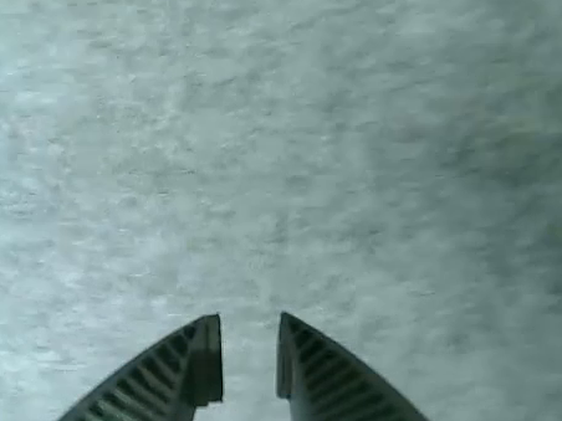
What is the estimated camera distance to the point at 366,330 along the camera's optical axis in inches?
10.58

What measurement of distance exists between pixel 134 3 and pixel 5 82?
8.2 centimetres

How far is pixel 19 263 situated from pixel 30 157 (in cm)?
5.7

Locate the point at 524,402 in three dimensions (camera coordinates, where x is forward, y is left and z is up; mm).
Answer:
(259, -111, -88)

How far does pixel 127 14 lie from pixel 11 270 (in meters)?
0.148

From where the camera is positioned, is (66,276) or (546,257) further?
(66,276)

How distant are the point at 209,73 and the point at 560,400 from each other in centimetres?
22.6

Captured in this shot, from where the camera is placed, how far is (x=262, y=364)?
0.895 feet

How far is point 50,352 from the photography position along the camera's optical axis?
0.286m

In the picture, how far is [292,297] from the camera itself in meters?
0.273

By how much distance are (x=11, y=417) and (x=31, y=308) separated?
0.192ft

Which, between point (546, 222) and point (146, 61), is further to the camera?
point (146, 61)

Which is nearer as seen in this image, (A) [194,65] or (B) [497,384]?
(B) [497,384]

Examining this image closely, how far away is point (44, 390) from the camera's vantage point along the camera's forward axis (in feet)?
0.935

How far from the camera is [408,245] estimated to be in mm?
269

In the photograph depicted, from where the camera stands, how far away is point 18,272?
291 millimetres

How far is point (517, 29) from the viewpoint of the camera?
10.61 inches

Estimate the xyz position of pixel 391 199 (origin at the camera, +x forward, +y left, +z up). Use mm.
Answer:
(271, -52, 5)

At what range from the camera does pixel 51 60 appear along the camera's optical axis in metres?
0.297

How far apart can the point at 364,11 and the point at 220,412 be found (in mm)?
208

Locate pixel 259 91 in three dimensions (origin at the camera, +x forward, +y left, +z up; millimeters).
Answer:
(281, 11, 59)
